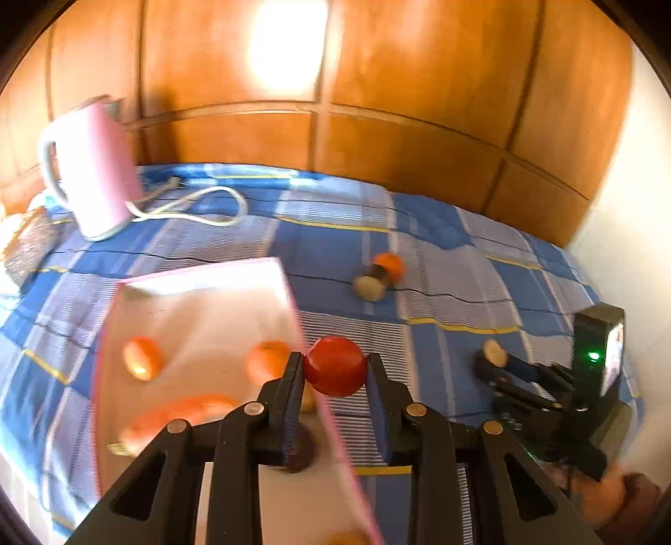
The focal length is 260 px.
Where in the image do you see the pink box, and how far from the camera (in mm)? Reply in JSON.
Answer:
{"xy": [284, 290], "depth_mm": 240}

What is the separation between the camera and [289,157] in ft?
1.453

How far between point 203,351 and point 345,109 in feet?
1.438

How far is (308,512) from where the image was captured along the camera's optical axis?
5.22 inches

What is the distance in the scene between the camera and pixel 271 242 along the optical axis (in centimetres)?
33.1

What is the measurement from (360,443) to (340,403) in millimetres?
39

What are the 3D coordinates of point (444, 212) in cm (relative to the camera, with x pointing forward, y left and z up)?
(44.1, -21.1, 15.1)

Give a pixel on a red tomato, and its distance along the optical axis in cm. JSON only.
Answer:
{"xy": [336, 366], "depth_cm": 11.1}

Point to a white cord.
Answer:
(197,206)

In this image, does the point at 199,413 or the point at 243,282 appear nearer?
the point at 199,413

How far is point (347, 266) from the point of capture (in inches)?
12.73

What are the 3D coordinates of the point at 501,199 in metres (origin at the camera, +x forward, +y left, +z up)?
(0.475, -0.389, 0.214)

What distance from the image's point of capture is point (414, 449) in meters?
0.064

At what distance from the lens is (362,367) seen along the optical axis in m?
0.115

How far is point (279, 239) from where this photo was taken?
0.338m

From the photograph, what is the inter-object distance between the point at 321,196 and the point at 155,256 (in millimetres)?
283

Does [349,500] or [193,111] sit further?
[193,111]

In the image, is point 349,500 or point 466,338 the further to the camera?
point 466,338

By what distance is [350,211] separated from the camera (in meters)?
0.393

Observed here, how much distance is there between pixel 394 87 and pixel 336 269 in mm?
344

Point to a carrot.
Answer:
[176, 415]
